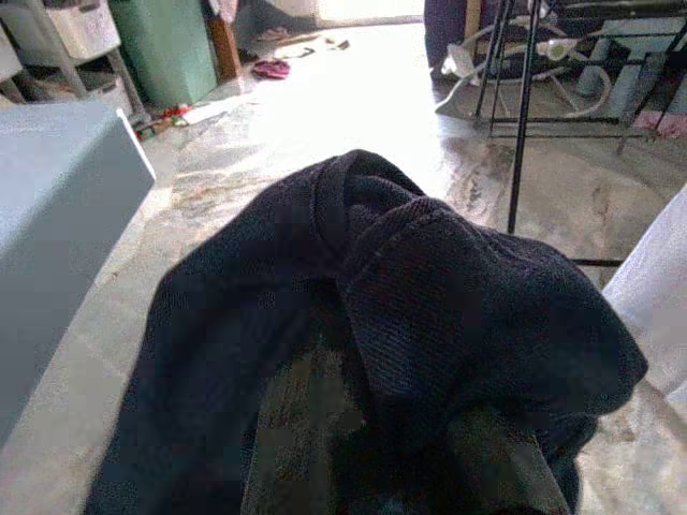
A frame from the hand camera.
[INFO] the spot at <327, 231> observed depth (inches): 3.0
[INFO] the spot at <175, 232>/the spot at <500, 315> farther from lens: spot at <175, 232>
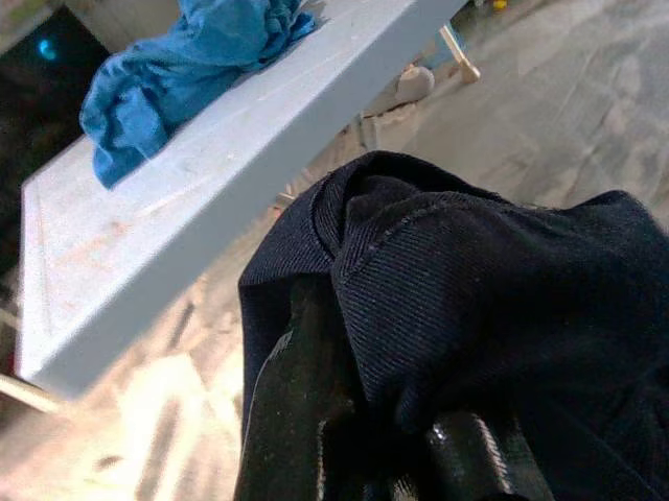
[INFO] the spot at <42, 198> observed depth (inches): 28.6
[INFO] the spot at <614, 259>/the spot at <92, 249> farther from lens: spot at <92, 249>
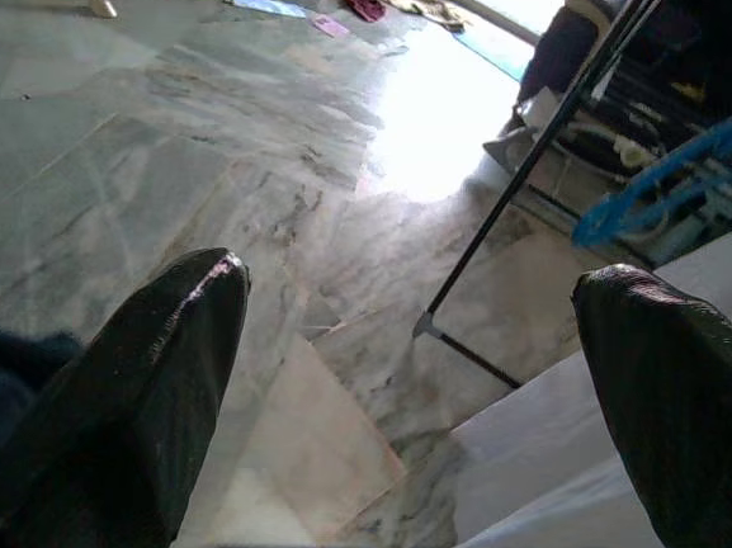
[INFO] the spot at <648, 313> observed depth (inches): 3.0
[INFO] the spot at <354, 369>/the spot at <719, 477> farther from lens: spot at <354, 369>
